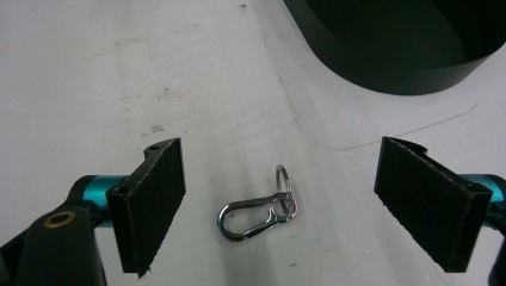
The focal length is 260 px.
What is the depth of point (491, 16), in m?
0.208
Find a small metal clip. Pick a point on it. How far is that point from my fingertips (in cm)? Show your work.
Where the fingertips would meet: at (273, 157), depth ≈ 11.2 cm
Small metal clip: at (283, 197), depth ≈ 15.9 cm
Forward = object depth - fingertip depth = 15.9 - 11.2 = 4.7 cm
Right of the fingertips ≈ 1.0 cm
Down from the fingertips ≈ 2.7 cm
Total distance = √(forward² + right² + down²) = √(4.7² + 1.0² + 2.7²) = 5.5 cm
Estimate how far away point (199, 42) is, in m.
0.225
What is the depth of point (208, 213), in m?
0.160
